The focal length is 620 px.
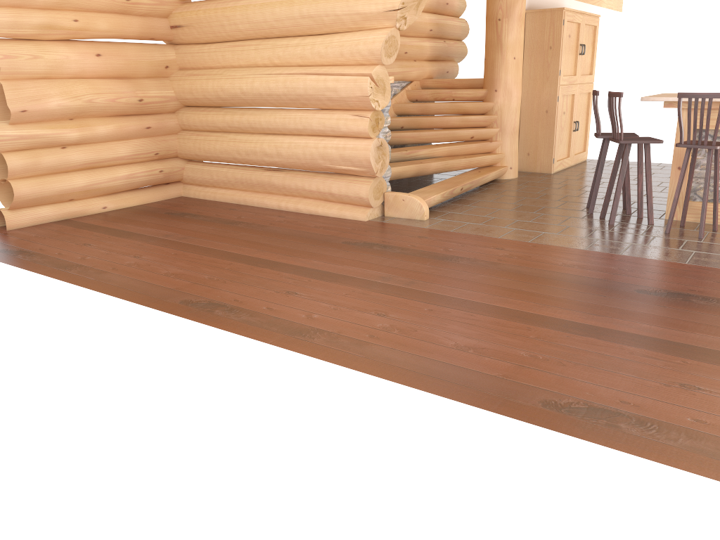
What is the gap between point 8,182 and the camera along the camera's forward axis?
692cm

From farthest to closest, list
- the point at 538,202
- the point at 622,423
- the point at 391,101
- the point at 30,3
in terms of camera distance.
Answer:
the point at 391,101
the point at 538,202
the point at 30,3
the point at 622,423

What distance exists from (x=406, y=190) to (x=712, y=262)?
4.24m

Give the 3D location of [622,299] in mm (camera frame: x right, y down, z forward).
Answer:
(1825, 208, 4334)

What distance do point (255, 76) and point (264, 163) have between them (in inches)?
39.7

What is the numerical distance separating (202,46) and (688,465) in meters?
7.22

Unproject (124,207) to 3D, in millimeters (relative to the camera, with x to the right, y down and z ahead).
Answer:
(-2950, -787, 7799)

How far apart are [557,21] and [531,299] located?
249 inches

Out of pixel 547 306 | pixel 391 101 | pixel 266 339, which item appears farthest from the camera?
pixel 391 101

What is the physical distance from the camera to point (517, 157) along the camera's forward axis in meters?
9.39

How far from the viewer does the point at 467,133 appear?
29.4ft

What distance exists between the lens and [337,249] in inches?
225

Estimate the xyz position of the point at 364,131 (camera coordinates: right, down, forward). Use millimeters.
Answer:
(48, -1462, 6566)

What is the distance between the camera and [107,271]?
5220mm

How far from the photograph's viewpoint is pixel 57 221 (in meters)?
7.15

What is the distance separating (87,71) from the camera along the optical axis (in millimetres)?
7195

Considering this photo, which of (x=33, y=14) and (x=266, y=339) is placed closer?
(x=266, y=339)

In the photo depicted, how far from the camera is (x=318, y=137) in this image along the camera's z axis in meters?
7.03

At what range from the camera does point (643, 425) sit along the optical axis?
2799 mm

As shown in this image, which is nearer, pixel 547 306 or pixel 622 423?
pixel 622 423

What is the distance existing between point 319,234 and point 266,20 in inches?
104

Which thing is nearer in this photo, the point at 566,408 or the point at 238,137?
the point at 566,408

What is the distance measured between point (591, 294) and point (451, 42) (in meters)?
6.87
